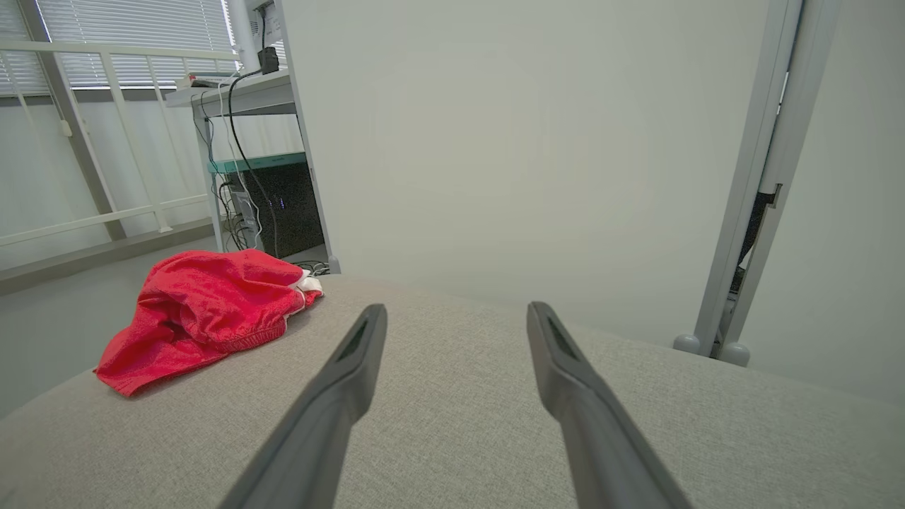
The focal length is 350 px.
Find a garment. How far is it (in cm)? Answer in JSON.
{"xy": [218, 297], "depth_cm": 39.1}
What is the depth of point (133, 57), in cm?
177.7
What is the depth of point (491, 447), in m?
0.252
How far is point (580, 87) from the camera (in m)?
0.554
